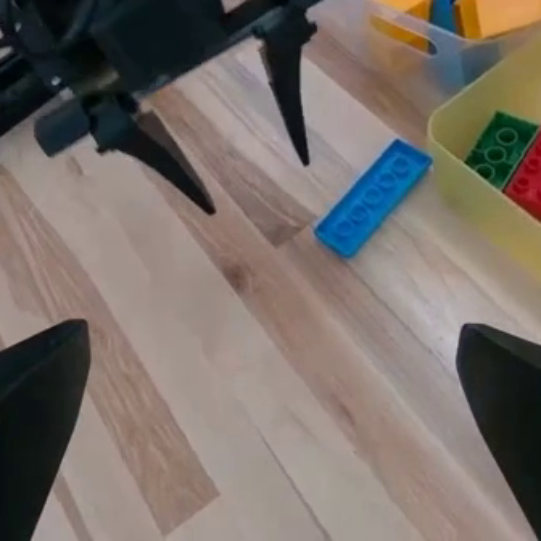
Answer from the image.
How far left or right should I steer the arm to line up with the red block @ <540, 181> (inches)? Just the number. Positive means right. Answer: +7.6
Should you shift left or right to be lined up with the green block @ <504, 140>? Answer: right
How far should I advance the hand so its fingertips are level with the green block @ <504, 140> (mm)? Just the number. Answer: 274
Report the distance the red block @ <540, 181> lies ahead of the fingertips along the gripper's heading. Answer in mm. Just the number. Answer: 241
